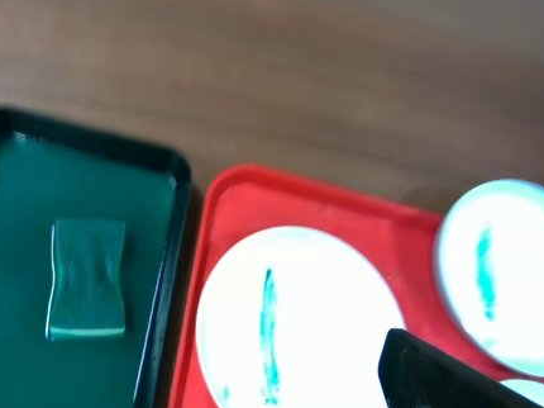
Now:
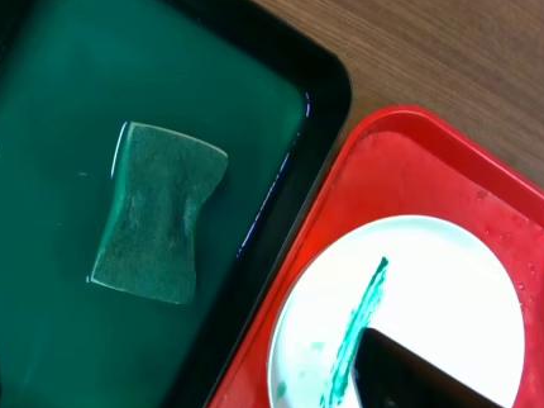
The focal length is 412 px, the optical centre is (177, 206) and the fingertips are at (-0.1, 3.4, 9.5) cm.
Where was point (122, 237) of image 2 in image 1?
[65, 295]
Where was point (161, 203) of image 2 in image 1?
[87, 265]
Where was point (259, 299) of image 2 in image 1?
[175, 315]
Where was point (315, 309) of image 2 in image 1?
[229, 319]
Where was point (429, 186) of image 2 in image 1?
[281, 212]
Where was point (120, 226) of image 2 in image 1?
[64, 288]
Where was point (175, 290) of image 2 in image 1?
[110, 319]
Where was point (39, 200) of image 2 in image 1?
[5, 290]
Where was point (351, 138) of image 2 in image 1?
[209, 194]
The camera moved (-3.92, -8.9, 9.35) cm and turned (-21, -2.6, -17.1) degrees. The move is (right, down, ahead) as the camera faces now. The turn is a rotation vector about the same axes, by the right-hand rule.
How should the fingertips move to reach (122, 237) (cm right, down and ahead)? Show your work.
In image 1: (65, 295)
Lens distortion: small
With the camera's turn undone = (65, 295) rotated by (21, 2.6, 17.1) degrees = (86, 110)
Disparity in y = 110 − 237 = -127 px
Pixels from centre = 110 − 206 = -96 px
Depth = (focal length × move down − pixels from centre × move ahead) ÷ disparity = (412 × (-8.9) − (-96) × 9.35) ÷ (-127) = (-3666.8 − (-897.6)) ÷ (-127) = -2769.2 ÷ (-127) = 21.8 cm
Right of the camera = (x − centre x) × depth ÷ focal length = (122 − 177) × 21.8 ÷ 412 = -2.9 cm
Down from the camera = (y − centre y) × depth ÷ focal length = (237 − 206) × 21.8 ÷ 412 = 1.6 cm
Offset = (right, down, depth) − fingertips = (-2.9, 1.6, 21.8) − (-0.1, 3.4, 9.5) = (-2.8, -1.8, 12.3) cm
Would closing now pinch that exact spot? no
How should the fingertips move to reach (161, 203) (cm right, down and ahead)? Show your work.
In image 1: (87, 265)
Lens distortion: small
With the camera's turn undone = (87, 265) rotated by (21, 2.6, 17.1) degrees = (114, 87)
Disparity in y = 87 − 203 = -116 px
Pixels from centre = 87 − 206 = -119 px
Depth = (focal length × move down − pixels from centre × move ahead) ÷ disparity = (412 × (-8.9) − (-119) × 9.35) ÷ (-116) = (-3666.8 − (-1112.65)) ÷ (-116) = -2554.15 ÷ (-116) = 22.0 cm
Right of the camera = (x − centre x) × depth ÷ focal length = (161 − 177) × 22.0 ÷ 412 = -0.9 cm
Down from the camera = (y − centre y) × depth ÷ focal length = (203 − 206) × 22.0 ÷ 412 = -0.2 cm
Offset = (right, down, depth) − fingertips = (-0.9, -0.2, 22.0) − (-0.1, 3.4, 9.5) = (-0.8, -3.6, 12.5) cm
Would closing now pinch that exact spot? no
